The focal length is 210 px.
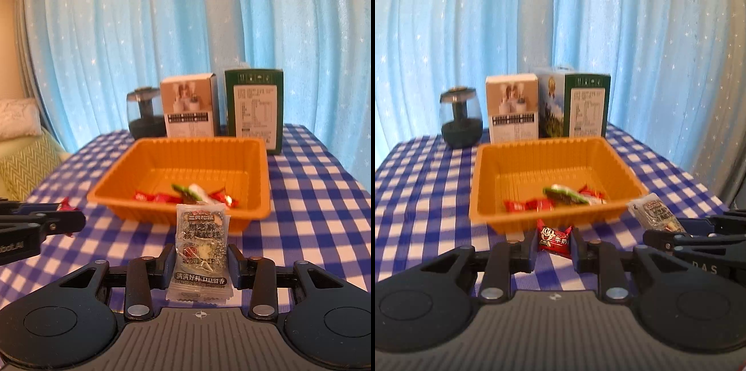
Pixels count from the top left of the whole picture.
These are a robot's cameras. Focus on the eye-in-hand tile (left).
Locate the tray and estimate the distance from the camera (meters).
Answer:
(107, 189), 0.351 meters

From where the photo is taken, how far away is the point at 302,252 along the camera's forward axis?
0.247 meters

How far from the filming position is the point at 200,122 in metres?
0.545

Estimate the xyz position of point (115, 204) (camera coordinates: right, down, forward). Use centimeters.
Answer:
(-10.1, 2.7, 29.5)

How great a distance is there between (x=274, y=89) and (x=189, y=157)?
236mm

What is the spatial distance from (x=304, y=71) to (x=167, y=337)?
766 millimetres

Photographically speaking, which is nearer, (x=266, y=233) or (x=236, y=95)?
(x=266, y=233)

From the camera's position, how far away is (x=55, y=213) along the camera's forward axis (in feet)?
0.463

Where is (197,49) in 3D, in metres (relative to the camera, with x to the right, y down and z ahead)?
(0.037, -0.553, 0.746)

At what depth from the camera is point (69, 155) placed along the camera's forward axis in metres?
1.223

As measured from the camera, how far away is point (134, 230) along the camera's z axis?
0.333m

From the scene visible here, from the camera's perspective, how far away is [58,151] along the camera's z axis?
1.247 m

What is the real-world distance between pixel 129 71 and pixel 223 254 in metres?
0.968

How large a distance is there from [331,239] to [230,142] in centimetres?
25.5

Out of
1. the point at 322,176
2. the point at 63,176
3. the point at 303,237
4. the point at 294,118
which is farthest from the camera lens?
the point at 294,118

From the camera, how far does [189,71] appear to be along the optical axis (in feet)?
2.608

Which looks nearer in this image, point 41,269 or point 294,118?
point 41,269

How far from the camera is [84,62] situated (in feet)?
2.906
